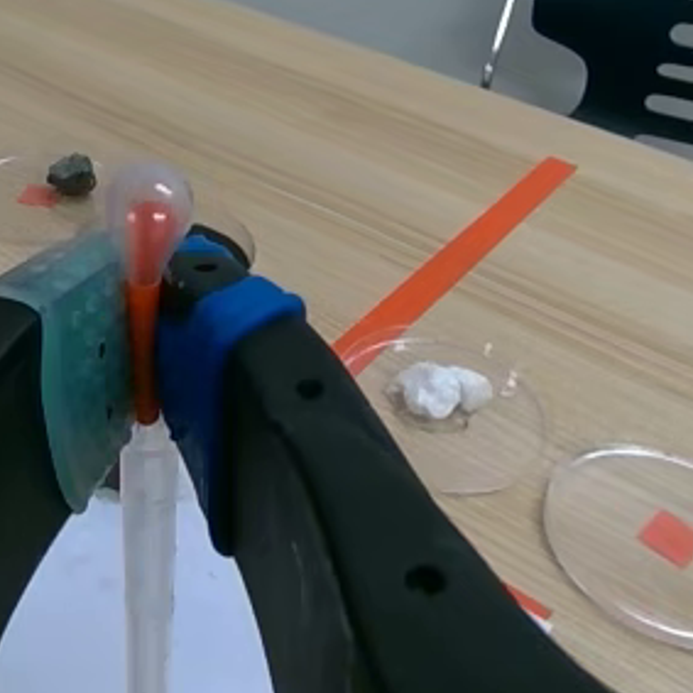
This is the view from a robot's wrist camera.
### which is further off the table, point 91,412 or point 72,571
Point 91,412.

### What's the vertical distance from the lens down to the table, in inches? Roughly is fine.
11 inches.

